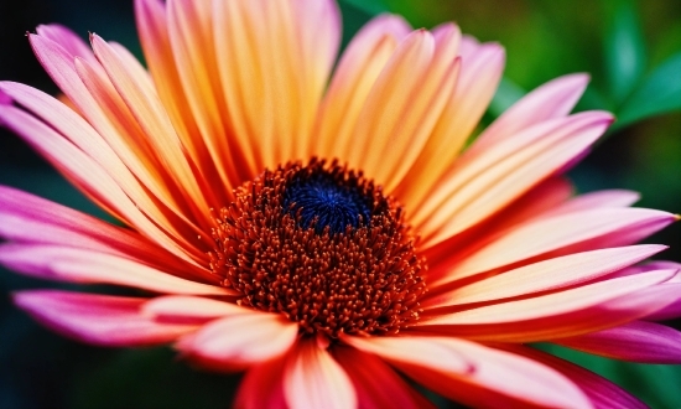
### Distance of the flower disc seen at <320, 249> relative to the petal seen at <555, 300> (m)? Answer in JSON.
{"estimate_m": 0.030}

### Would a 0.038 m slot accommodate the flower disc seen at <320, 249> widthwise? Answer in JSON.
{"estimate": true}

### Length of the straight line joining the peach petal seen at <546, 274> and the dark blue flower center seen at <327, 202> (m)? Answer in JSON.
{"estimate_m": 0.029}

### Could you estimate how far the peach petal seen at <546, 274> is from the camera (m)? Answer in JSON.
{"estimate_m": 0.126}

